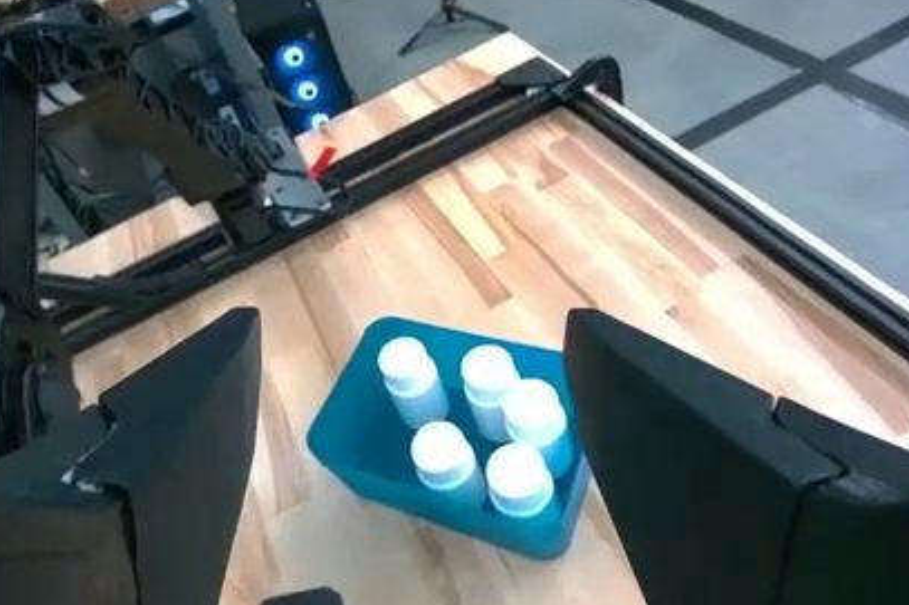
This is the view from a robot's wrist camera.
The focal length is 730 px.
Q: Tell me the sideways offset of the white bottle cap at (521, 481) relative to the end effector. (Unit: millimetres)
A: right 86
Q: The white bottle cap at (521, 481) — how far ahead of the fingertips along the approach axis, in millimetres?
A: 260
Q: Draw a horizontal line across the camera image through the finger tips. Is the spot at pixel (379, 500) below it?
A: yes
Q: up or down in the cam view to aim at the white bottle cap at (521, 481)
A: down
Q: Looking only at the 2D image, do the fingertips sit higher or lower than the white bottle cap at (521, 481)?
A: higher
